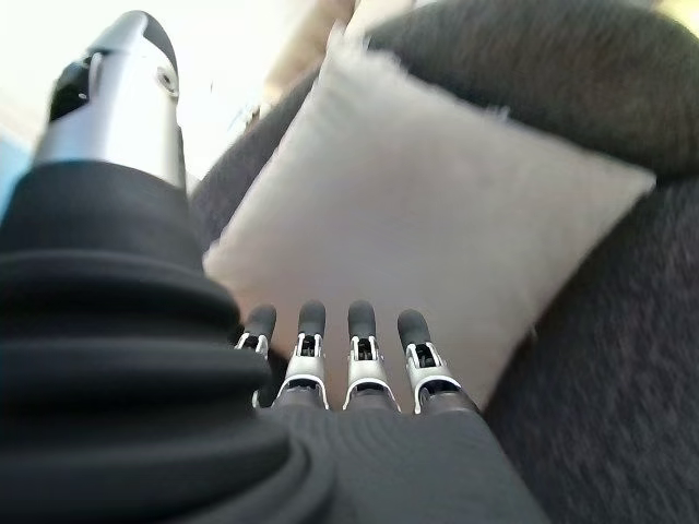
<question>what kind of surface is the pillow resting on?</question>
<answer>it's resting on a dark grey fabric seat.</answer>
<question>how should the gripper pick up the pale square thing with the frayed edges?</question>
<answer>pinch a corner or edge gently</answer>
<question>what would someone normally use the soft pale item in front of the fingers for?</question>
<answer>it's normally used to lean on or make a seat more comfy.</answer>
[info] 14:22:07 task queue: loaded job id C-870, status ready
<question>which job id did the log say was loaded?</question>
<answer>the log says job id C-870 was loaded.</answer>
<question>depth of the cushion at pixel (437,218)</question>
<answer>That's 0.344 meters.</answer>
